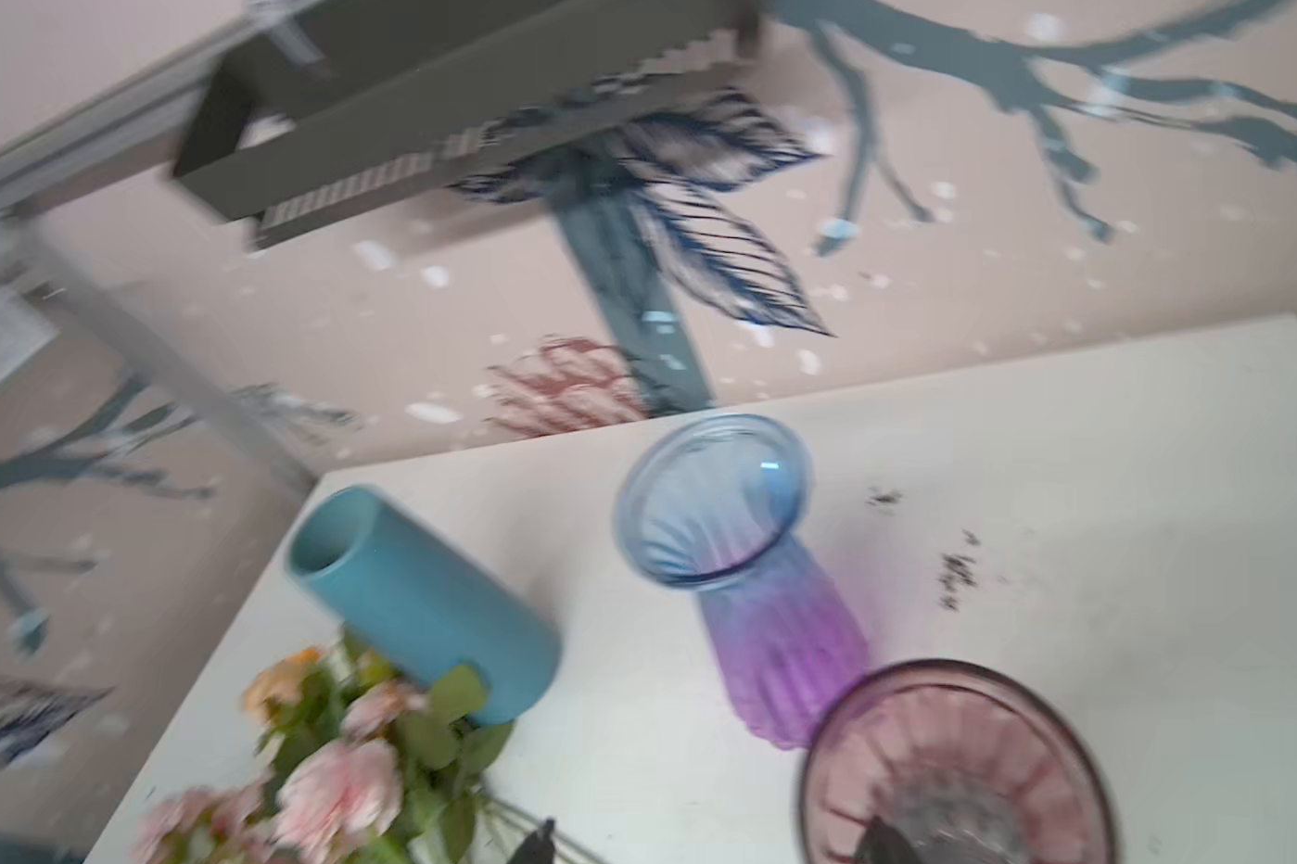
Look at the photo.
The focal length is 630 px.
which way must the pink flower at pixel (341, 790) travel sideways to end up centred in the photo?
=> right
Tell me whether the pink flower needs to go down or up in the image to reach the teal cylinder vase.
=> up
